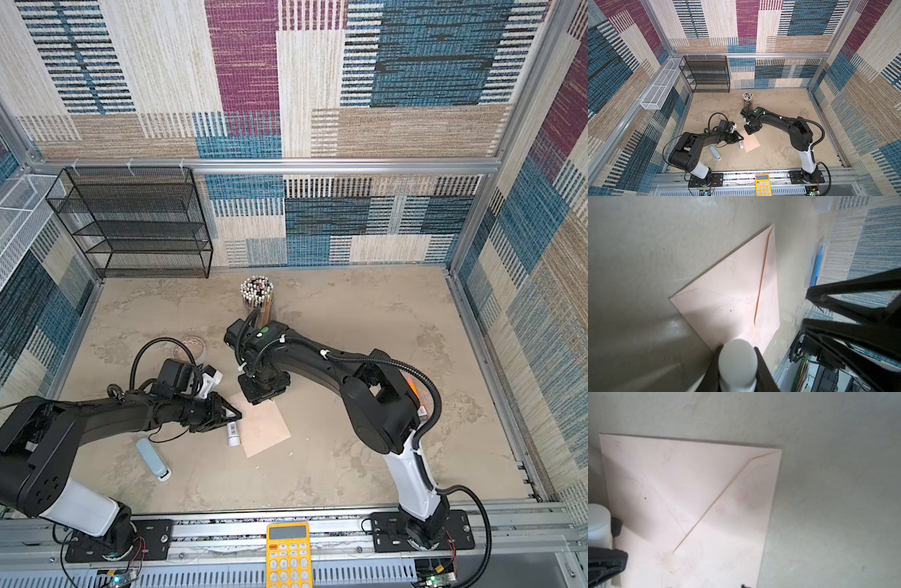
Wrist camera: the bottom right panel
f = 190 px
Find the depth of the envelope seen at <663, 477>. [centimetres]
11.3

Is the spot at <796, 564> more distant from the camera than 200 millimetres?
No.

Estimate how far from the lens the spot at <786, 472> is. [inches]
4.6

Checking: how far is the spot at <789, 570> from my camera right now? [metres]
0.141

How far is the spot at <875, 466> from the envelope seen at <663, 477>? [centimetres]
11.9

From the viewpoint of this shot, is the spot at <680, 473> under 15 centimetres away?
Yes.

